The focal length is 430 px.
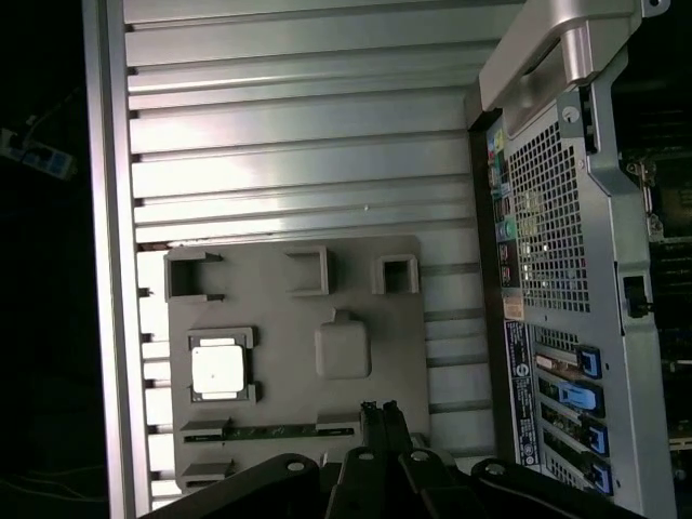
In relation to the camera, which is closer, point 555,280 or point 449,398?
point 555,280

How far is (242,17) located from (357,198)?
0.633 feet

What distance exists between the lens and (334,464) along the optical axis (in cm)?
11.1

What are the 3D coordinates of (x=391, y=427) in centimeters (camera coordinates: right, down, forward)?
(1.6, 5.2, 14.0)

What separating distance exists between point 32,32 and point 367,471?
1575 mm

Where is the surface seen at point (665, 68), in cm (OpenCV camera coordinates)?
(24.3, -15.1, 32.1)

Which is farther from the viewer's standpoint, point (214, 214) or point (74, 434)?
point (74, 434)

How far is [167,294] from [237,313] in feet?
0.201

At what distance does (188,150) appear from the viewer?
37.6 cm

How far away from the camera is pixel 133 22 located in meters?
0.381

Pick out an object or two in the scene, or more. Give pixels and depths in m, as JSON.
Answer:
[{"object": "cpu", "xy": [223, 364], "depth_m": 0.348}, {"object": "ridged metal tabletop", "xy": [303, 131], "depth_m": 0.375}, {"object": "computer case", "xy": [562, 249], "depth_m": 0.250}, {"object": "raised rounded block", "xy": [343, 349], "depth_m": 0.225}, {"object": "grey fixture plate", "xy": [357, 281], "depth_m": 0.365}]

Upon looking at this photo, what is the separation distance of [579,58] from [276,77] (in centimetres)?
25.0

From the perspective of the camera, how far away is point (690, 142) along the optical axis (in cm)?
35.3

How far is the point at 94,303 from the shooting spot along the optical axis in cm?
118.5

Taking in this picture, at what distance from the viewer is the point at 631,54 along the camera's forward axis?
29.2 centimetres

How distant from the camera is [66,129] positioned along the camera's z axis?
3.881 feet

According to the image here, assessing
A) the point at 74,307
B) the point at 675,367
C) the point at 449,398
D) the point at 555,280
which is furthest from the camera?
the point at 74,307

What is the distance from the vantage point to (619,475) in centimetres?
21.2
